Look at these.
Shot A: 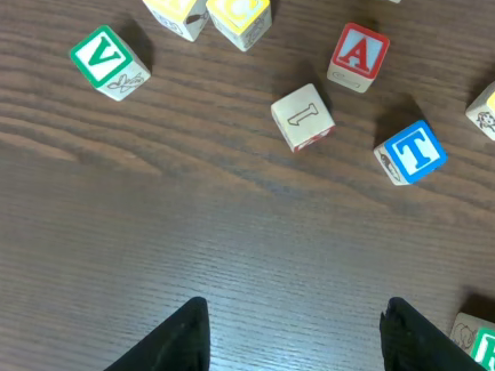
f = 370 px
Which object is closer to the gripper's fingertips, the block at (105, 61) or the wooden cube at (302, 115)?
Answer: the wooden cube
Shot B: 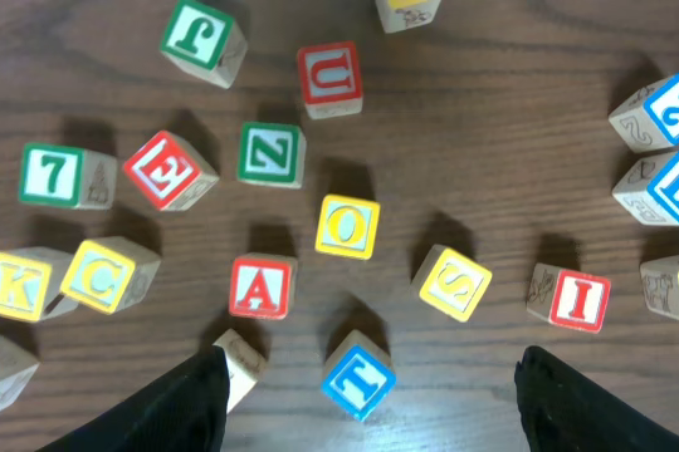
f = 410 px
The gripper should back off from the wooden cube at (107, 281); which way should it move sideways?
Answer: right
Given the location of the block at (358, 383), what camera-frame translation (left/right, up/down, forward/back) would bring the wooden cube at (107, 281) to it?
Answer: 126 mm to the right / 54 mm down / 8 mm forward
